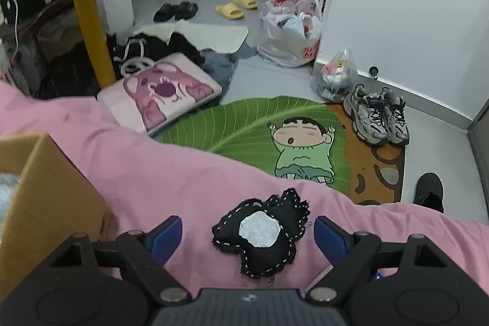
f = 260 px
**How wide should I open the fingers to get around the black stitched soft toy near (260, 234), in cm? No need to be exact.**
Roughly 6 cm

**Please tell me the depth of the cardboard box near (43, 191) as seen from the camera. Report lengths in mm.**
Roughly 104 mm

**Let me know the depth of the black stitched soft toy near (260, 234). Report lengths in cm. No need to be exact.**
Roughly 17 cm

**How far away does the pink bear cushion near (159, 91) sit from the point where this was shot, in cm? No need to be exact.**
Roughly 82 cm

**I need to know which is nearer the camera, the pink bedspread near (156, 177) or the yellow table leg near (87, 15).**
The pink bedspread

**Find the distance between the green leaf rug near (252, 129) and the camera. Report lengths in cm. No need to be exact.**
Roughly 88 cm

